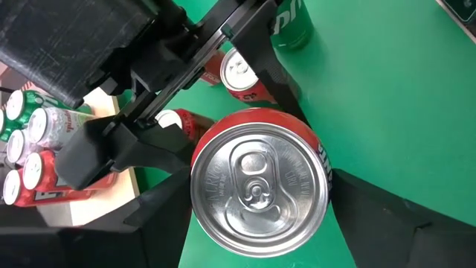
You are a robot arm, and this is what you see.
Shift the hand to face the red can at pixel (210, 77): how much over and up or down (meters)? left 0.058 m, then up 0.013 m
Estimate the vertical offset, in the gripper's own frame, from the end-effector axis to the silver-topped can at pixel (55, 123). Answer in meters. down 0.050 m
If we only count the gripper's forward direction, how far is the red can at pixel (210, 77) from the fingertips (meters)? around 0.297 m
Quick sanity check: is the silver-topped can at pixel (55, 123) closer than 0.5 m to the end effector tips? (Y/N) Y
